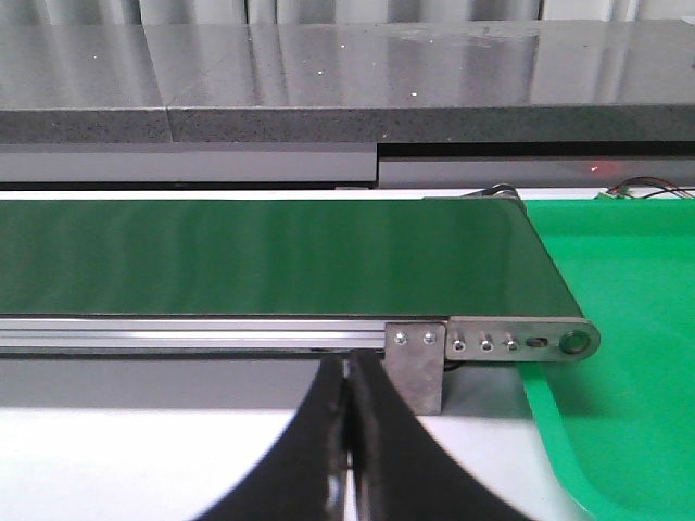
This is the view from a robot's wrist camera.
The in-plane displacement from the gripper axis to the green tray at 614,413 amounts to 154 millimeters right and 131 millimeters down.
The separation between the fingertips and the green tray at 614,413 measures 262 millimeters.
